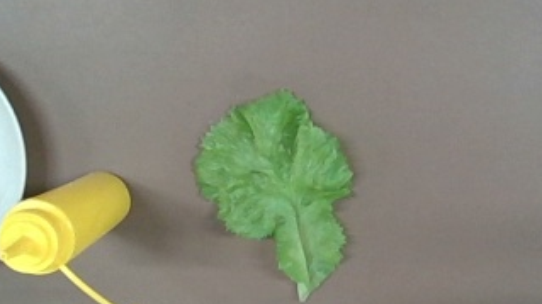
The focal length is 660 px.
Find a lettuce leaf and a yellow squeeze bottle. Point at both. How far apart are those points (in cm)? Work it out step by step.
Lettuce leaf: pixel (272, 172), depth ≈ 52.5 cm
Yellow squeeze bottle: pixel (53, 226), depth ≈ 39.5 cm
Difference across the image ≈ 12.8 cm
Depth difference = 52.5 - 39.5 = 13.0 cm
Distance = √(difference across the image² + depth difference²) = √(12.8² + 13.0²) = 18.2 cm
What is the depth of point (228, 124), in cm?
52.7
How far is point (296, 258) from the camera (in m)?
0.533
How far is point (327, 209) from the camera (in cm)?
53.4
